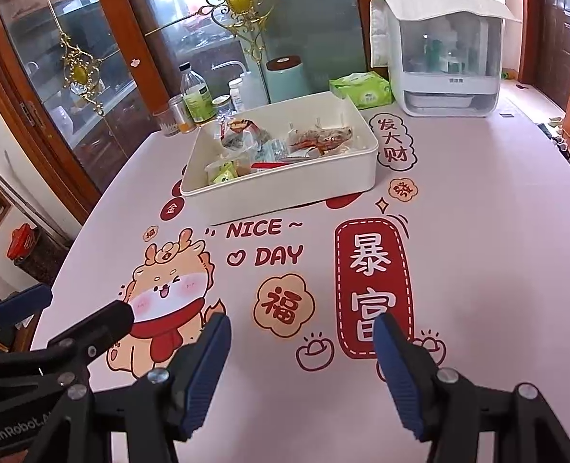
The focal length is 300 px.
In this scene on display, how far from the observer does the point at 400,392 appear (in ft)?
0.257

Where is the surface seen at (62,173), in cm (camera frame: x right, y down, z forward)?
(-106.8, -28.4, 108.8)

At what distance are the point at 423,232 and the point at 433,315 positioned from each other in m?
0.127

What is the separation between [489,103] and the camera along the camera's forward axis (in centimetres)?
50.1

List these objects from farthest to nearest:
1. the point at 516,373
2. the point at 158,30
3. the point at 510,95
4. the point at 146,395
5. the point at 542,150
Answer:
the point at 510,95, the point at 158,30, the point at 542,150, the point at 516,373, the point at 146,395

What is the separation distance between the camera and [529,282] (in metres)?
0.286

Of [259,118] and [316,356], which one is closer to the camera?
[316,356]

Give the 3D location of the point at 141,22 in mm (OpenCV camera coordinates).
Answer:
(-423, -603, 609)

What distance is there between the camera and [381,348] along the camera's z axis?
102 mm

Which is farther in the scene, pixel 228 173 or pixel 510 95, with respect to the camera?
pixel 510 95

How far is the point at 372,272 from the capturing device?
0.364 metres

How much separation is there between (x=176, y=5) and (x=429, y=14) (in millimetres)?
628

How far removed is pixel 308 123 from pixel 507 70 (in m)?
3.096

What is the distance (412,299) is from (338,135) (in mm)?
324

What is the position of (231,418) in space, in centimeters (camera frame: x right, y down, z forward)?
(-6.4, 21.3, 28.2)

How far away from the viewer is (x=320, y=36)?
64.3cm

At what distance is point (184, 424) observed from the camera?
6.2 centimetres

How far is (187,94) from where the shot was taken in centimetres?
70.3

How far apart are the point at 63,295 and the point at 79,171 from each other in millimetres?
887

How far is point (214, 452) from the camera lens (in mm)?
257

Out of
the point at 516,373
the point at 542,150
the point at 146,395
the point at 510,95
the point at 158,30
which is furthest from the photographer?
the point at 510,95

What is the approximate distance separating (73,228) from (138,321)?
137.1cm

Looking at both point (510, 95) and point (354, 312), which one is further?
point (510, 95)
